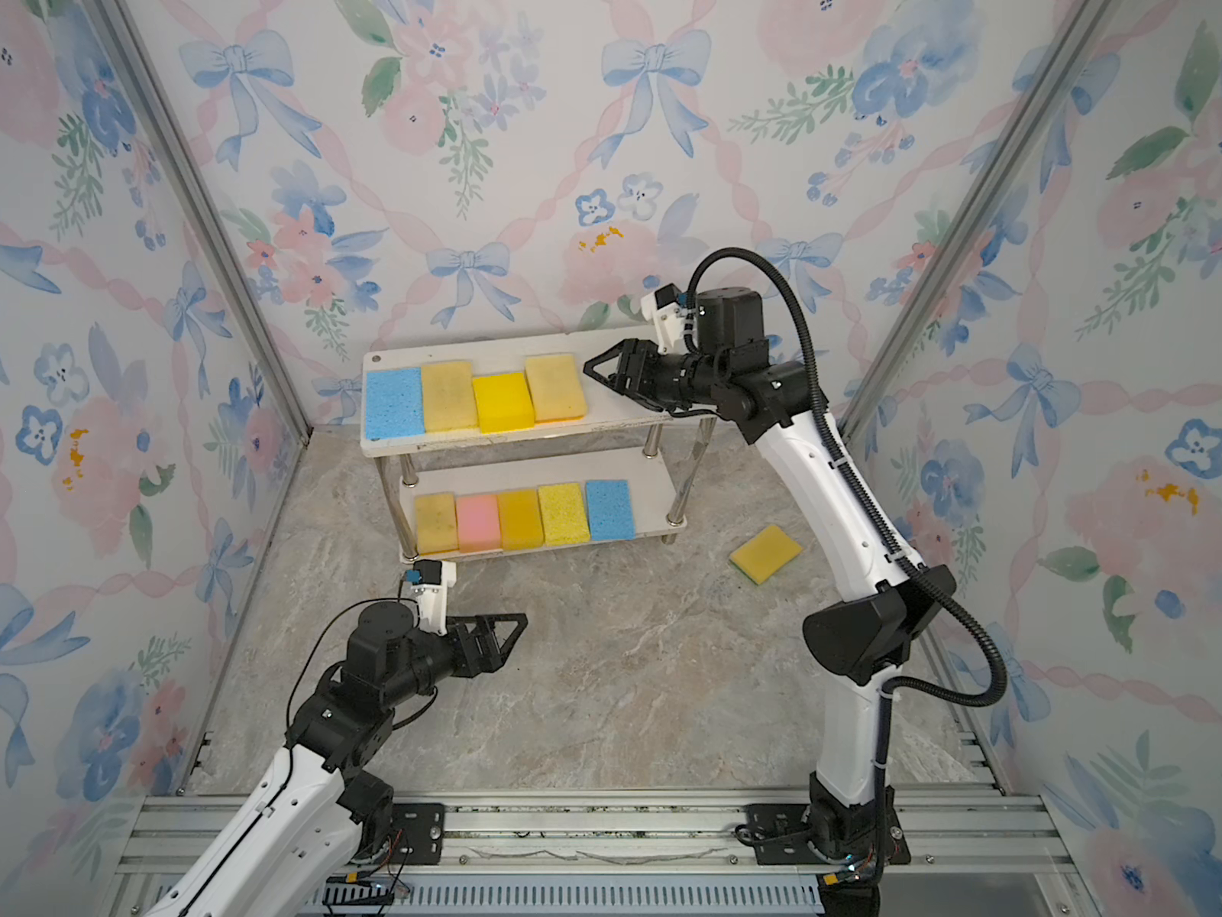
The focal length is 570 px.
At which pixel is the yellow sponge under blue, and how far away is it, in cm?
(448, 388), 76.8 cm
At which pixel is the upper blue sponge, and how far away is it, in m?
(609, 500), 1.015 m
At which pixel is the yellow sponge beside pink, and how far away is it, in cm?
(564, 520), 98.6 cm
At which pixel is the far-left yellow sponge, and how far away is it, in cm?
(521, 524), 97.0 cm
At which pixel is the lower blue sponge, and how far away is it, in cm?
(394, 396), 76.6 cm
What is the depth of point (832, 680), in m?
0.588
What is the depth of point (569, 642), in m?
0.929
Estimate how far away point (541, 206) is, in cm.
91.3
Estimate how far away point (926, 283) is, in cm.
97.9
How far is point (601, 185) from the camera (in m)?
0.888
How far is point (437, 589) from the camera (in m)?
0.698
